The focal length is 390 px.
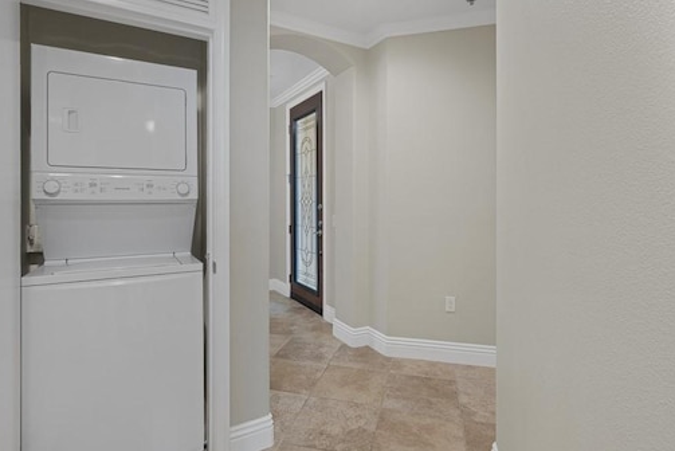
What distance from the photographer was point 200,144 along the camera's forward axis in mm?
2049

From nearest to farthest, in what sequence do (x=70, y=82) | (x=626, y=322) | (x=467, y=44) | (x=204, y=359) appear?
(x=626, y=322), (x=70, y=82), (x=204, y=359), (x=467, y=44)

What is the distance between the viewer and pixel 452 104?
9.67 ft

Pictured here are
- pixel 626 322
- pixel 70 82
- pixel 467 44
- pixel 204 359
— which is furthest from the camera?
pixel 467 44

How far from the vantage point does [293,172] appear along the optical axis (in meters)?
4.76

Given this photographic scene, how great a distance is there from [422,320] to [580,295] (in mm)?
2343

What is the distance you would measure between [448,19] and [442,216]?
4.91 ft

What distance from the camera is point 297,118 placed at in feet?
15.0

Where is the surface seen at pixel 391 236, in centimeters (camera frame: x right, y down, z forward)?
(42, 8, 312)

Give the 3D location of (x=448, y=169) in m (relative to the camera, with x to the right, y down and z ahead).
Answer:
(0.85, -0.44, 3.00)

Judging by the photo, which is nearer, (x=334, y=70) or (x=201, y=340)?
(x=201, y=340)

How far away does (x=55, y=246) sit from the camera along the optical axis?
1685 millimetres

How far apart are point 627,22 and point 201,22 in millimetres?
1607

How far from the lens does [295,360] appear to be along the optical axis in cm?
305

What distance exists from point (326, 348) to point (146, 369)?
182 centimetres

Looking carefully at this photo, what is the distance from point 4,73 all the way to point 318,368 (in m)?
2.47

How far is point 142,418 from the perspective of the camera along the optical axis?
169cm

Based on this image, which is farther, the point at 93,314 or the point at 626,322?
the point at 93,314

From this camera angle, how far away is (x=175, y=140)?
1783 mm

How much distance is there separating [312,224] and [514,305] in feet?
10.4

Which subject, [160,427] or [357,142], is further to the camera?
[357,142]

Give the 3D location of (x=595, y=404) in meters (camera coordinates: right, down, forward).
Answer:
(0.50, 0.35, 0.80)

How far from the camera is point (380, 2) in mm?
2635
